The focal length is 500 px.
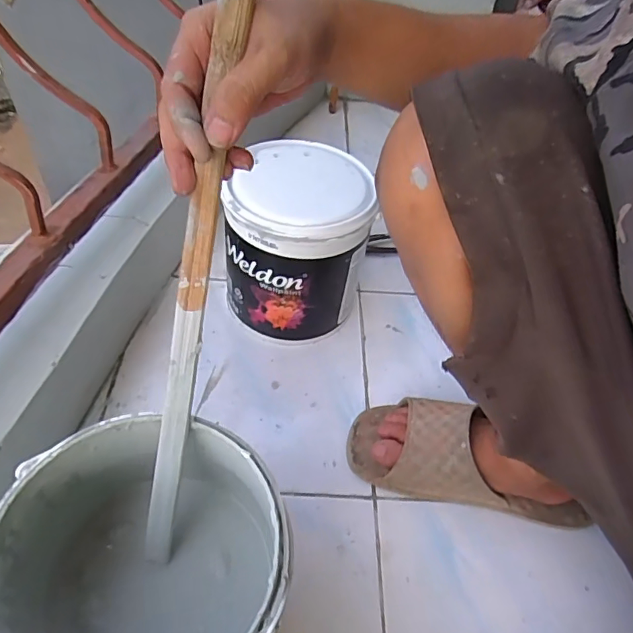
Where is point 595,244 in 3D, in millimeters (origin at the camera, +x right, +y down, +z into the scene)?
(140, -36, 248)

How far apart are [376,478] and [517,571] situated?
0.161 m

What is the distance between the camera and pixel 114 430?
0.357 m

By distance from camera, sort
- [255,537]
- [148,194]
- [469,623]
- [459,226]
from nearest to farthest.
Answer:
[459,226] → [255,537] → [469,623] → [148,194]

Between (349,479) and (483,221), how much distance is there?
36.2 centimetres

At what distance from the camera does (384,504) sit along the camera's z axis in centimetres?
51.9

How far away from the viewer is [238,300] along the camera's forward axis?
622mm

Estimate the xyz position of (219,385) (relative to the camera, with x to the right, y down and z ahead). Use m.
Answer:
(-0.116, 0.083, 0.594)

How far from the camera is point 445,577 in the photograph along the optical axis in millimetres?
478

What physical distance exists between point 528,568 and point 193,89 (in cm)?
51.5

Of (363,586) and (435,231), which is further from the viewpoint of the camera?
(363,586)

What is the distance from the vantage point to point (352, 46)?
323 millimetres

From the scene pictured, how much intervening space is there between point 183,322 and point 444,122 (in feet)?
0.647

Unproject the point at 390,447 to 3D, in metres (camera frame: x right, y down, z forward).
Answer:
(0.080, 0.141, 0.533)

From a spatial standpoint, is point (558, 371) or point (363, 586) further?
point (363, 586)

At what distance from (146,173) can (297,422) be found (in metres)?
0.363

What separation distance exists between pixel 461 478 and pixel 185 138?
404 millimetres

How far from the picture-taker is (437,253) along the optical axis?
0.939 ft

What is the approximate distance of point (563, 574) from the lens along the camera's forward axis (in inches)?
19.20

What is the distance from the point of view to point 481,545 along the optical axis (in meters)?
0.500

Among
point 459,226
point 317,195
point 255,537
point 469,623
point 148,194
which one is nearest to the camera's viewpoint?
point 459,226

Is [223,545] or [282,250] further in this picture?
[282,250]

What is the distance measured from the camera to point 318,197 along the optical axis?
54.6 centimetres
